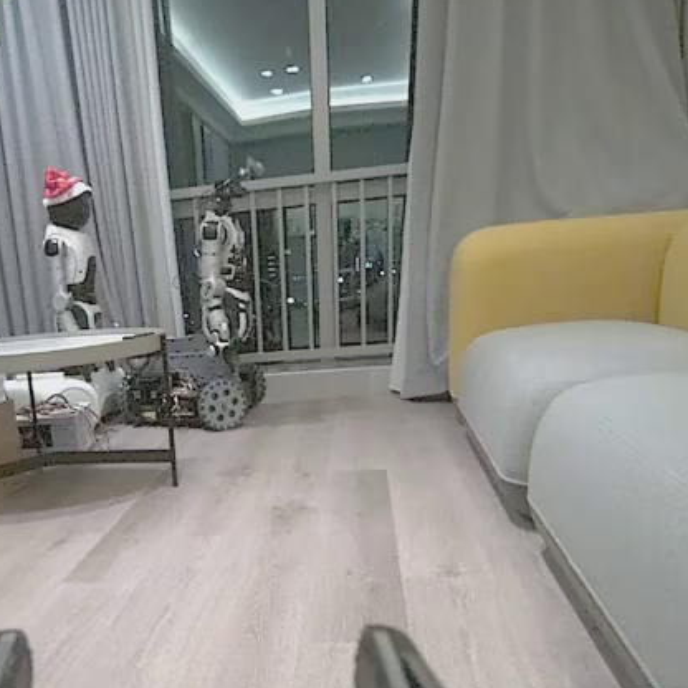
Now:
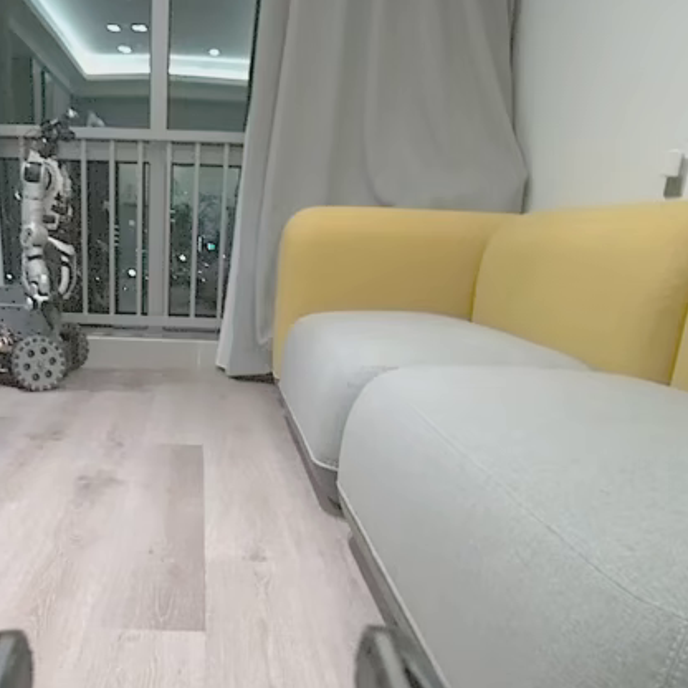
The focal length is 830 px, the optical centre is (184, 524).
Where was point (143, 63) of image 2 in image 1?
[298, 104]
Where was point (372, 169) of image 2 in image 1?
[541, 181]
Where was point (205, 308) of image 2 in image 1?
[376, 334]
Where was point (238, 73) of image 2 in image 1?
[393, 97]
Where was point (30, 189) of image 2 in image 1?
[208, 246]
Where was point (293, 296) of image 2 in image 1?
[468, 318]
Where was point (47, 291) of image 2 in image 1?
[227, 338]
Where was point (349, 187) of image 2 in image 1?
[519, 202]
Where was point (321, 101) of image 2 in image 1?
[482, 122]
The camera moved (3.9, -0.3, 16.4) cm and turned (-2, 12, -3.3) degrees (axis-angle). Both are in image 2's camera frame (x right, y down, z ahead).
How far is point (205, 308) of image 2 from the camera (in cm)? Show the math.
In image 1: (376, 334)
Lens distortion: small
Corrected for the turn = (376, 334) rotated by (2, -12, 3.3) degrees = (211, 315)
Parallax in y = 315 - 308 = 7 px, too small to triangulate
Depth ~ 391.7 cm
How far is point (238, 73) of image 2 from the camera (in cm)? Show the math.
In image 1: (393, 97)
Lens distortion: small
Corrected for the turn = (393, 97) rotated by (2, -12, 3.3) degrees = (242, 82)
Parallax in y = 82 - 73 = 9 px, too small to triangulate
Depth ~ 364.5 cm
